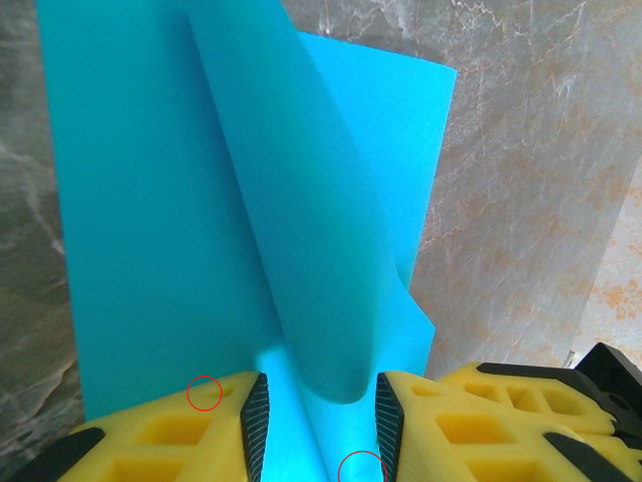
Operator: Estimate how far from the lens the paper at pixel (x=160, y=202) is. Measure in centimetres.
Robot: approximately 6.3 centimetres
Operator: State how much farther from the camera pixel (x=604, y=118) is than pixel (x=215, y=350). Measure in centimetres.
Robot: approximately 18.1 centimetres
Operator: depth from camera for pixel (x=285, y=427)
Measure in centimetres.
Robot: approximately 10.4 centimetres
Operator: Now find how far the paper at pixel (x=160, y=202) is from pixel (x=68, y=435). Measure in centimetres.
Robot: approximately 4.0 centimetres
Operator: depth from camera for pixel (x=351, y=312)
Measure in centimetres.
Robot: approximately 9.9 centimetres
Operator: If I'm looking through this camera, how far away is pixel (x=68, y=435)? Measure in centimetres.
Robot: approximately 6.2 centimetres
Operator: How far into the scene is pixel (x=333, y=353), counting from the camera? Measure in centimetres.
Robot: approximately 9.7 centimetres
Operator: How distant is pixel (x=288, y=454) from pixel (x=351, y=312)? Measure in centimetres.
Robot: approximately 4.5 centimetres
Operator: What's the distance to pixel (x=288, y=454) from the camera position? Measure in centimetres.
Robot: approximately 10.8 centimetres
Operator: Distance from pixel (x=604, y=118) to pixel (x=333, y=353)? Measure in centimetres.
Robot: approximately 27.3 centimetres
